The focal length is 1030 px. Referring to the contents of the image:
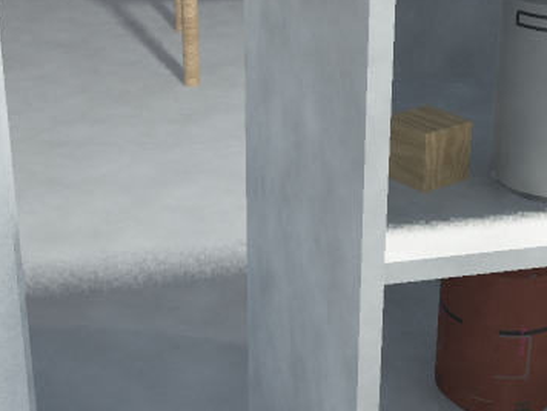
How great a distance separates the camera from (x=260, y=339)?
28.41 inches

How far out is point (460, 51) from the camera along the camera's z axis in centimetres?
71.6

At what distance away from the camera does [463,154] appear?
541mm

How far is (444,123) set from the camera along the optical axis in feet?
1.745

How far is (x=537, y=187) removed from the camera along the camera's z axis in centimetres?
51.3

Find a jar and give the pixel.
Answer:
[501,340]

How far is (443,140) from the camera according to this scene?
1.731ft

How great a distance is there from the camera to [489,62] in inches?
28.53
